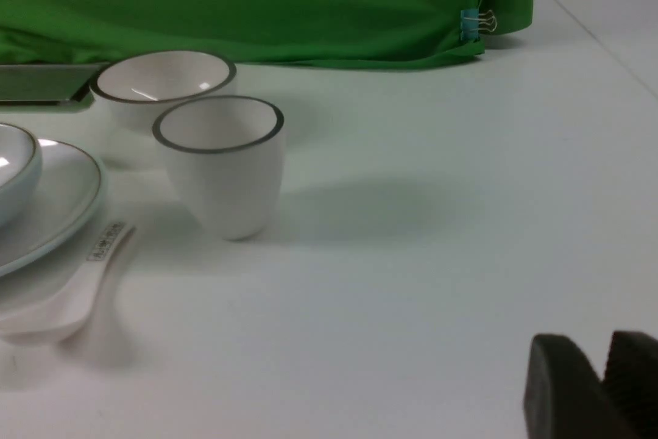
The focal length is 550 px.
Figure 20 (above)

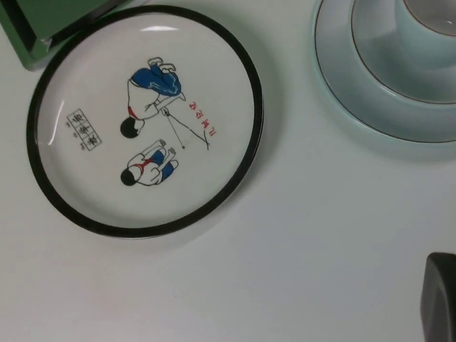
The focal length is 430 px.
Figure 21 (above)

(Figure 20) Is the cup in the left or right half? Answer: Left.
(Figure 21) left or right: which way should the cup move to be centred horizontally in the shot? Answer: Left.
